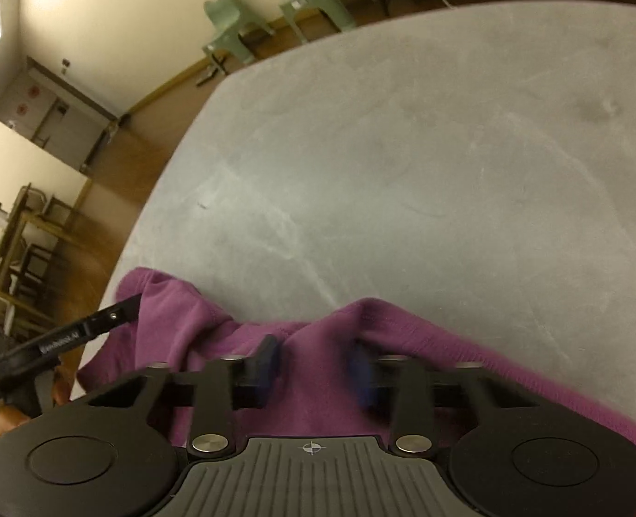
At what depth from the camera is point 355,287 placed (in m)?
0.162

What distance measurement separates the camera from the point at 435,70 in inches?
7.75

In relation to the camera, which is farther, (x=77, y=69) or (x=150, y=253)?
(x=77, y=69)

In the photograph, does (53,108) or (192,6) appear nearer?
(192,6)

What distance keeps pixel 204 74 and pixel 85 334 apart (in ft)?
9.094

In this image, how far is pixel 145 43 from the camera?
2.313 metres

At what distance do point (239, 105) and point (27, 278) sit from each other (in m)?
4.149

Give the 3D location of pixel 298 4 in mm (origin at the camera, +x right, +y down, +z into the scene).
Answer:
(-88, -1139, 1232)

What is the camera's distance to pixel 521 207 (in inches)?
5.06

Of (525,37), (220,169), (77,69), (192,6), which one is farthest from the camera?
(77,69)

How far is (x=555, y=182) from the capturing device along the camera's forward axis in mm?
122

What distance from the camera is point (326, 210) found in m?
0.198

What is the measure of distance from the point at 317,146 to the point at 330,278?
10.7cm

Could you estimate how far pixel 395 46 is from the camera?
0.774 feet

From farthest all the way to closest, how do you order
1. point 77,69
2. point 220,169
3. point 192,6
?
point 77,69
point 192,6
point 220,169

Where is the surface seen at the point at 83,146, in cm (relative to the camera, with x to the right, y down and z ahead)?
(-323.7, -158.0, 376.9)

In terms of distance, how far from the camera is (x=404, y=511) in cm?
4.2

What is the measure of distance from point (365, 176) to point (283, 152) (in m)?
0.090

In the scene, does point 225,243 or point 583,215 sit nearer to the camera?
point 583,215

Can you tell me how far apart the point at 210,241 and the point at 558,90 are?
26.1cm

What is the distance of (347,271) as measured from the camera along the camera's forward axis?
0.556 ft

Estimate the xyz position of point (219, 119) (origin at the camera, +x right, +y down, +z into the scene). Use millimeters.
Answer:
(-118, -167, 378)

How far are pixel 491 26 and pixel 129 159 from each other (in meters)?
3.237
